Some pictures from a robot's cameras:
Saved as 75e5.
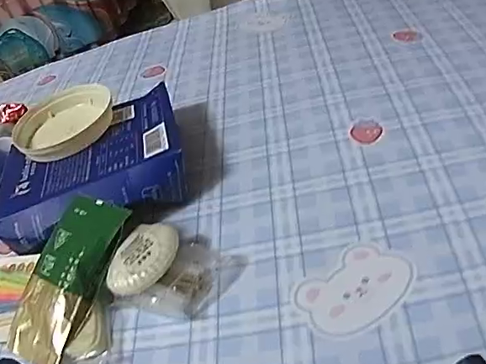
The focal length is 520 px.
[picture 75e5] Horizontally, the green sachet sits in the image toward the left.
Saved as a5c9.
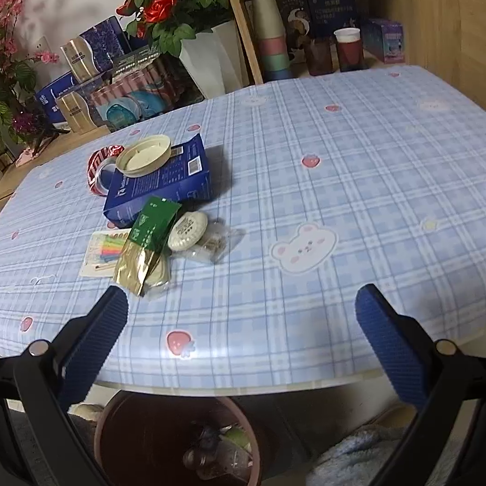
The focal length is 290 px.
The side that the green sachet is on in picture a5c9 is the left.
